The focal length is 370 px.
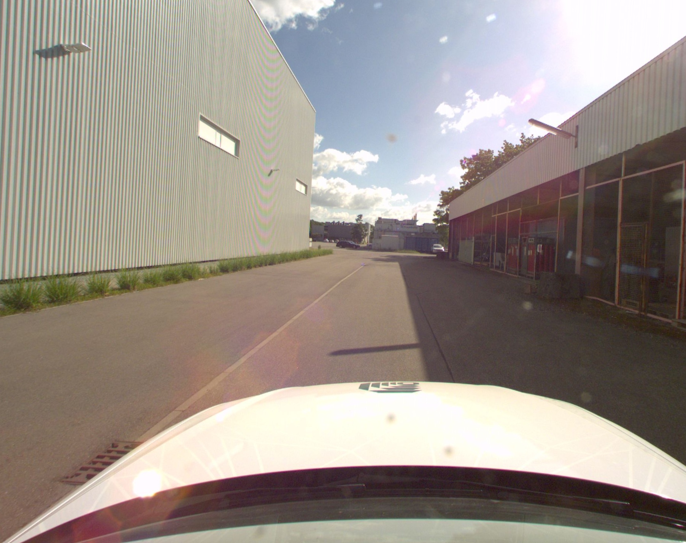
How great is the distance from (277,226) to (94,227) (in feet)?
54.6

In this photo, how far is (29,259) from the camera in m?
9.79

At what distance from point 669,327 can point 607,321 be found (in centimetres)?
101

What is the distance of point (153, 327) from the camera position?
252 inches

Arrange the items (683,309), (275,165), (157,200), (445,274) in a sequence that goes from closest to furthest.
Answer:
1. (683,309)
2. (157,200)
3. (445,274)
4. (275,165)

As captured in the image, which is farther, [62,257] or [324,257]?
[324,257]

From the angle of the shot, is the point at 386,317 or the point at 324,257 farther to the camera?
the point at 324,257

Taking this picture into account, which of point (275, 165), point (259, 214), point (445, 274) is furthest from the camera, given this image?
point (275, 165)

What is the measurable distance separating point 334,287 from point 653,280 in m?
8.97

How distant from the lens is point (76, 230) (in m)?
11.0

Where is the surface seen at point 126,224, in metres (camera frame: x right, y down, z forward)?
(-6.97, -1.56, 12.86)

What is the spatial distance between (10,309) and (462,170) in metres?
45.7

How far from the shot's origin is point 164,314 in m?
7.37

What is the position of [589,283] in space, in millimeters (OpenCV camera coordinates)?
(7253, 350, 10150)

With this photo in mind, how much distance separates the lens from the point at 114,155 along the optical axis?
1205 centimetres

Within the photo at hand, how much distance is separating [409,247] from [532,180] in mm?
51304

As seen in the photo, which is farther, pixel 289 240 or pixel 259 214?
pixel 289 240

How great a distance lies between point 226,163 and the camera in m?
19.3

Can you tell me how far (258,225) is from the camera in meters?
24.3

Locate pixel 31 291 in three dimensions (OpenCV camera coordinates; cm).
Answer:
(-538, 32, 717)

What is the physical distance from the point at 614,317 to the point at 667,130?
399cm

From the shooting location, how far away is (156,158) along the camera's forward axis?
1400 cm

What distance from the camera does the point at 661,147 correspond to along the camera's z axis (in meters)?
11.9
